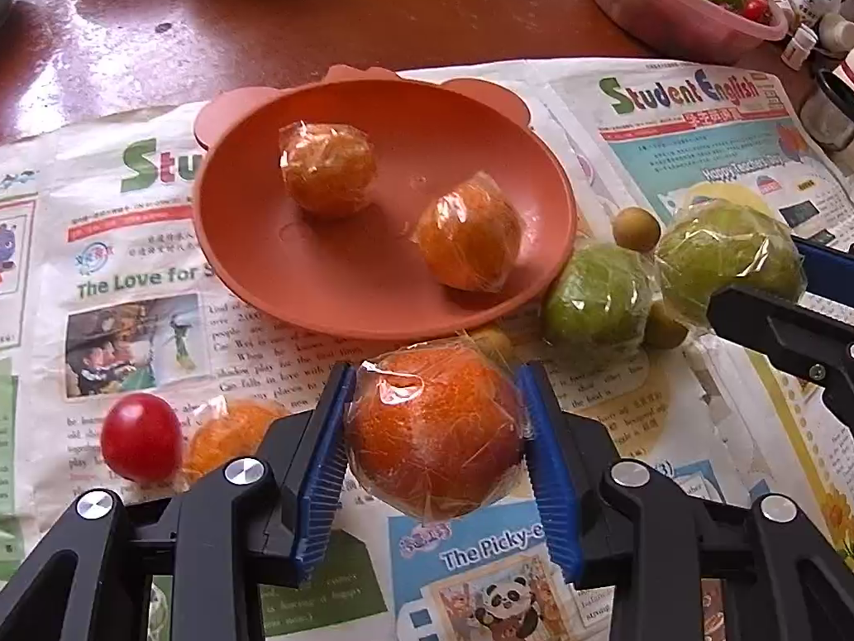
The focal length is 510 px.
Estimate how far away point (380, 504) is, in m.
0.157
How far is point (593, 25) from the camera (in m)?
0.376
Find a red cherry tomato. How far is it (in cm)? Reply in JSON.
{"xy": [143, 431], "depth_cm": 13.3}
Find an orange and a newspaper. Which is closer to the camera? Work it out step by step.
Orange: at (432, 416), depth ≈ 9.4 cm
Newspaper: at (78, 241), depth ≈ 18.4 cm
Compare the depths: 9.4 < 18.4
Answer: orange
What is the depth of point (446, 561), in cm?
15.0
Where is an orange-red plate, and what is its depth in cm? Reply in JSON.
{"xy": [354, 278], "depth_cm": 20.1}
